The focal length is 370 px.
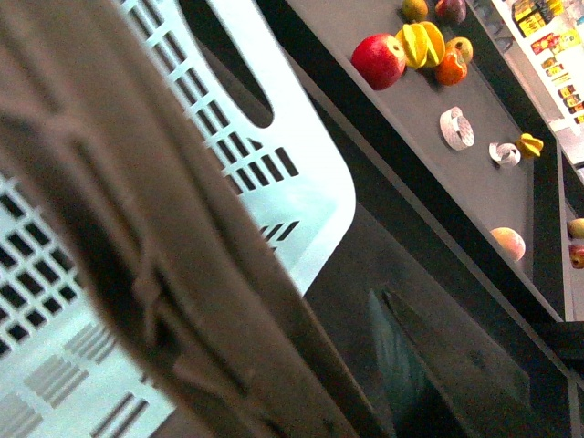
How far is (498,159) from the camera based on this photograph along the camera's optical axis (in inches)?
39.99

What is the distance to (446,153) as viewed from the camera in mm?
836

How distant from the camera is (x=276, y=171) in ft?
0.890

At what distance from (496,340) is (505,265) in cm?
15.4

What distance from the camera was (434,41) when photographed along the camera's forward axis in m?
0.838

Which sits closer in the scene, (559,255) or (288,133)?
(288,133)

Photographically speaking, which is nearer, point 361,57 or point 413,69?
point 361,57

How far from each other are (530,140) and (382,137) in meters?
0.791

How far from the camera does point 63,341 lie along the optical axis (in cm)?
27.2

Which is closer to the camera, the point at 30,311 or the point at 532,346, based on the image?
the point at 30,311

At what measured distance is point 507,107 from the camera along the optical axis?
1.190 metres

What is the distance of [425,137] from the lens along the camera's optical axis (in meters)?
0.791

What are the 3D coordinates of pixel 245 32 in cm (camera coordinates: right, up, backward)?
(-2.7, 11.3, -21.3)

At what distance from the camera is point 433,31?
0.834 metres

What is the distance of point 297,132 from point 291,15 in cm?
32.9

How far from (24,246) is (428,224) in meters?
0.514

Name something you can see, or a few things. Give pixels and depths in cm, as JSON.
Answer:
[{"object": "handle", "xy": [303, 173], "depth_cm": 26.4}, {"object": "basket wall", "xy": [275, 164], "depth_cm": 27.0}]

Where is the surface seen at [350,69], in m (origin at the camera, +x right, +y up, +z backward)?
(0.089, 0.232, -0.546)
